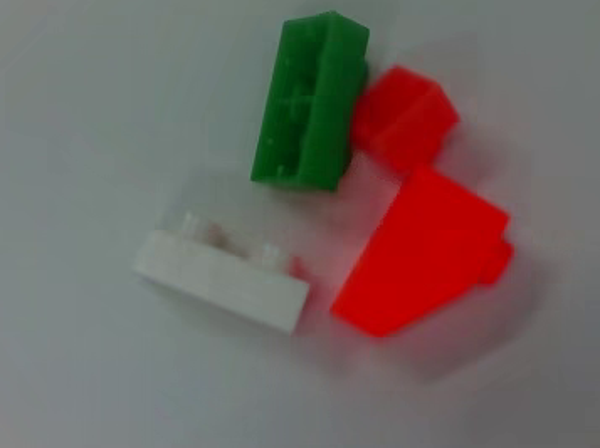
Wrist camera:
What distance separates pixel (415,111) from the camera? [millimeters] Answer in a sentence.
Relative to the camera, pixel (415,111) sits at a depth of 187 mm.
Say how far pixel (158,334) is from pixel (195,163). [millimeters] Tell me briefly.
Straight-line distance, pixel (158,334) to pixel (195,163): 34 mm.
What's the straight distance from pixel (197,329) over to pixel (21,131)? [millimeters] Answer in a sentence.
In the real scene, pixel (197,329) and pixel (21,131) are separated by 51 mm, point to point.
Quick one: depth of pixel (536,104)? [millimeters] Answer in a sentence.
The estimated depth of pixel (536,104) from the camera is 200 mm.
Please give distance of pixel (415,111) from pixel (536,104). [millimeters] Answer in a sentence.
A string stretched from pixel (415,111) to pixel (536,104) would measure 28 mm.
Depth estimate for pixel (158,334), please. [millimeters] Answer in a sentence.
The camera is separated from pixel (158,334) by 194 mm.
